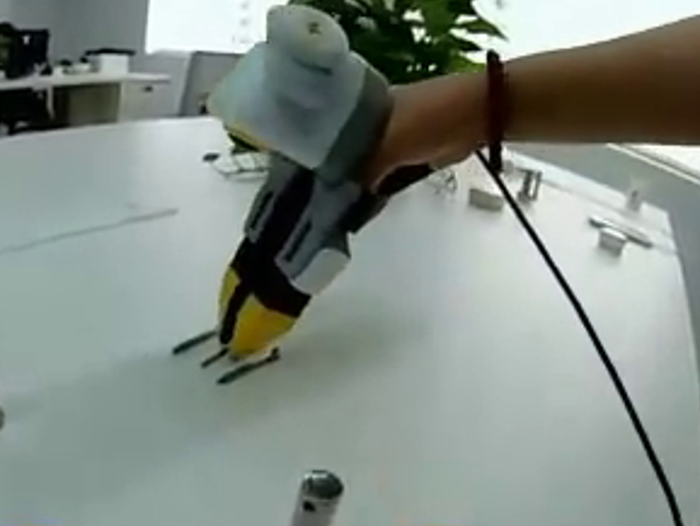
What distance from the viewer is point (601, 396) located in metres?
0.36

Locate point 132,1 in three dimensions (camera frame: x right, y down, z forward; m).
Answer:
(-1.811, -2.439, 3.923)

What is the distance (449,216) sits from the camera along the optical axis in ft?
2.47

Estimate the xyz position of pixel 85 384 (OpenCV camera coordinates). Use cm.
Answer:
(-14.7, 6.8, 25.5)

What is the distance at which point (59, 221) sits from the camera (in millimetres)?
472

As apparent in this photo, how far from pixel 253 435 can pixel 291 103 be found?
16.7 centimetres

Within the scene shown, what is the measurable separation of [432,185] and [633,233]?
477mm

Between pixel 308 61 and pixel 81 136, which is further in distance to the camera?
pixel 81 136

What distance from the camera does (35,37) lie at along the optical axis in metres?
3.02

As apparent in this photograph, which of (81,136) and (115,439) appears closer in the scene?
(115,439)

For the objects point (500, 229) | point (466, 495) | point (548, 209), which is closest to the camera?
point (466, 495)

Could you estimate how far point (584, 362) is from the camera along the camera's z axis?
0.41 m

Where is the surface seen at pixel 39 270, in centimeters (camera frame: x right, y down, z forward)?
(-25.3, 0.2, 36.9)

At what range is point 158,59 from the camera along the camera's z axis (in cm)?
375.7

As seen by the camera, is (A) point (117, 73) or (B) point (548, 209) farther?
(A) point (117, 73)

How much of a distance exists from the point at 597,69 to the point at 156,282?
346 millimetres

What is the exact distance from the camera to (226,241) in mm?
494

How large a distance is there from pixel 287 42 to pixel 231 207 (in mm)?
399

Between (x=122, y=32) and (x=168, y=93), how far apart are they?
5.181ft

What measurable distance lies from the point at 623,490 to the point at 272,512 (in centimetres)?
21.8

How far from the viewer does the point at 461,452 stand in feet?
0.90

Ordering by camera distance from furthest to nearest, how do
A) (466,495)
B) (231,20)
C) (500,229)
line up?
1. (231,20)
2. (500,229)
3. (466,495)

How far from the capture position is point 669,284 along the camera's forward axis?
2.383ft
